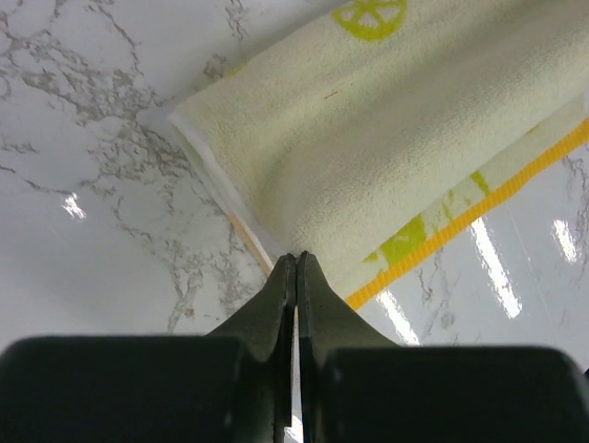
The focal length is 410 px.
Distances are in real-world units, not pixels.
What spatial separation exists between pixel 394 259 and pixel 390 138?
4.20 inches

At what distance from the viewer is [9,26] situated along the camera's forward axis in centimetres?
15.8

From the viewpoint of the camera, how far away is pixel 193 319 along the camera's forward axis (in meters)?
0.216

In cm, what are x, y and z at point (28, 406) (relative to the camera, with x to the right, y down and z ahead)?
(-2.1, 1.4, 3.2)

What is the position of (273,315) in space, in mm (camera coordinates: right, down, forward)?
(-5, 21, 91)

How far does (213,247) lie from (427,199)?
10.8 cm

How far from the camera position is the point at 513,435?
3.0 cm

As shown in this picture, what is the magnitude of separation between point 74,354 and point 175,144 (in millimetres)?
167

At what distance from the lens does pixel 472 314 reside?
296 mm

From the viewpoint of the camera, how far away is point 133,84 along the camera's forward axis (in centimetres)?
17.8

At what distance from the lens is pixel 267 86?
16.4 centimetres

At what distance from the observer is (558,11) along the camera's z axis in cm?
17.5

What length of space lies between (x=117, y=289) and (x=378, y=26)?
0.557 ft

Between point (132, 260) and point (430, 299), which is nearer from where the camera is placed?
point (132, 260)

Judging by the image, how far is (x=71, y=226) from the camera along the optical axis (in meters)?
0.183

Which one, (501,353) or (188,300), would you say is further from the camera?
(188,300)

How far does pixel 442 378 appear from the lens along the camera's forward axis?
33 millimetres

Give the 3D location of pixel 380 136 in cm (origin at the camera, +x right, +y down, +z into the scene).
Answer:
(3.3, -3.3, 15.7)

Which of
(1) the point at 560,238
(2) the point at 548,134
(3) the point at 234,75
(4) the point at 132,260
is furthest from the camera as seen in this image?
(1) the point at 560,238

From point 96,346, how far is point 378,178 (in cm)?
12.7

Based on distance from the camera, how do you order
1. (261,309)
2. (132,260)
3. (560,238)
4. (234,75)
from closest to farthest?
(261,309) → (234,75) → (132,260) → (560,238)

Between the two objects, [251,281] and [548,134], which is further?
[548,134]

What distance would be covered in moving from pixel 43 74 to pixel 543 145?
292 mm
